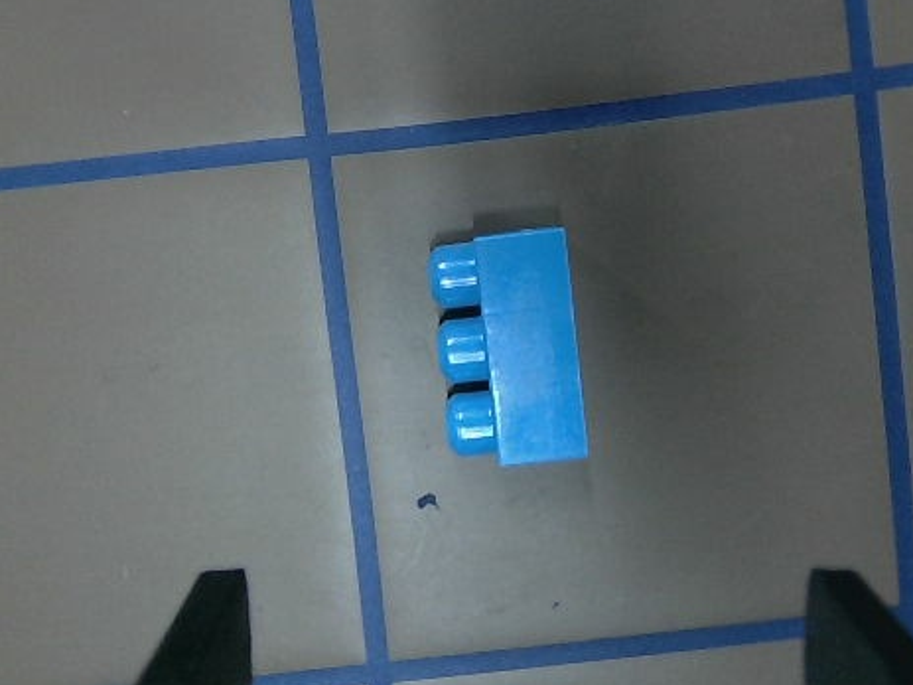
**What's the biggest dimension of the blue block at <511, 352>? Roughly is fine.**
About 9 cm, I think.

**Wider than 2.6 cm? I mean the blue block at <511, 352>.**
Yes.

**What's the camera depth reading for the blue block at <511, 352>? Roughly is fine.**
Roughly 37 cm from the viewpoint.

